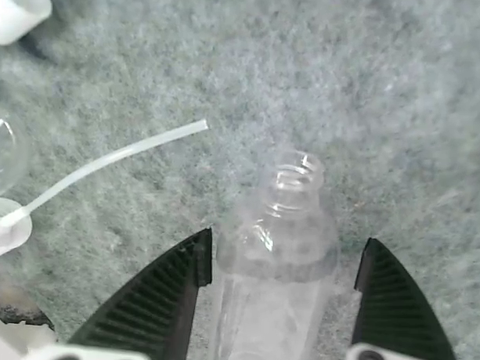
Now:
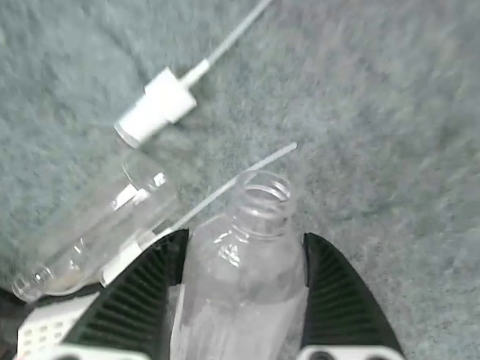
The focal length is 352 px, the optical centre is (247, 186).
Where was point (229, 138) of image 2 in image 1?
[116, 87]
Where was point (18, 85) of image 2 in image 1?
out of view
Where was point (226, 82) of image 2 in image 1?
out of view
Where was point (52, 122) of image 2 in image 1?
out of view
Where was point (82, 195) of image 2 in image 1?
out of view
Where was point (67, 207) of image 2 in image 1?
out of view
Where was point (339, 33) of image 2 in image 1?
out of view
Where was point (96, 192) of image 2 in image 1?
out of view
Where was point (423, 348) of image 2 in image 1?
out of view
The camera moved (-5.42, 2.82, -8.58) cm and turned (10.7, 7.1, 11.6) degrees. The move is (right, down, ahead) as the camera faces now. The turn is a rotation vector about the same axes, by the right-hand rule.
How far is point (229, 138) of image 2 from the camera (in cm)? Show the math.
Same point in image 1: (116, 87)
Lens distortion: small
Without the rotation = (116, 87) rotated by (-10.7, -7.1, -11.6) degrees = (57, 184)
Disparity in x = 57 - 229 = -172 px
Pixels from centre = 57 - 247 = -190 px
Depth = (focal length * move right - pixels from centre * move ahead) / disparity = (352 * (-5.42) - (-190) * (-8.58)) / (-172) = (-1907.84 - 1630.2) / (-172) = -3538.04 / (-172) = 20.6 cm
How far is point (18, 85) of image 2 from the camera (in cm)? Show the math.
Same point in image 1: out of view, so can't triangulate
Depth ~ 19.3 cm
